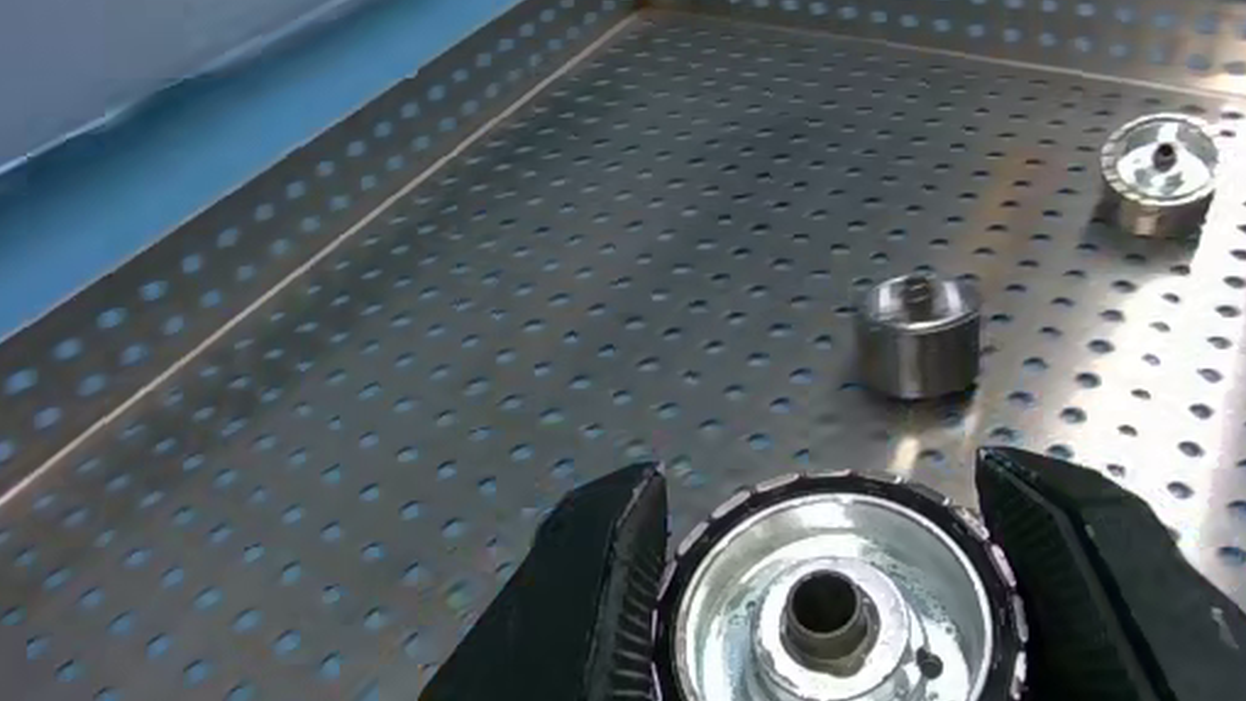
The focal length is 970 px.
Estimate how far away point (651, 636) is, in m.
0.086
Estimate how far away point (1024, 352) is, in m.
0.270
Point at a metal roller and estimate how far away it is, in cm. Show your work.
Location: (841, 619)
Edges: (658, 679), (1022, 679)
Span in pixels = 1022 - 658 = 364 px
Physical span ≈ 3.1 cm
Depth = focal length × physical span / span in pixels = 970 × 3.1 / 364 = 8.3 cm
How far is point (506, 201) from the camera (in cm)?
34.8
